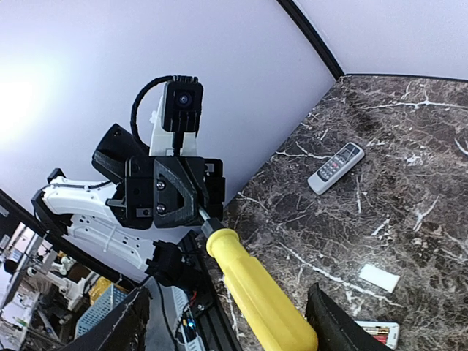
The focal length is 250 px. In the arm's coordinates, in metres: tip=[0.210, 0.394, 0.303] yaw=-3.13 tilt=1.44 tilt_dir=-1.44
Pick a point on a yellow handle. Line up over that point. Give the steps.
Yellow handle: pixel (259, 292)
Spot straight below the gripper: below the image
Error right in the image: about 0.015 m
Error up in the image: about 0.001 m
Image right, in the arm's axes = (cos(yaw), sin(yaw)) = (cos(-3.13), sin(-3.13)) = (-1.000, -0.012)
Image up, in the arm's axes = (-sin(yaw), cos(yaw)) = (0.012, -1.000)
Move = error right * image right + error up * image up = 0.015 * (-1.000, -0.012) + 0.001 * (0.012, -1.000) = (-0.015, -0.001) m
Goal = tip + move = (0.210, 0.394) + (-0.015, -0.001) = (0.195, 0.393) m
Distance to move = sqrt((-0.015)^2 + (-0.001)^2) = 0.015 m
Lined up to begin with (within 0.02 m)? 0.015 < 0.02, so yes
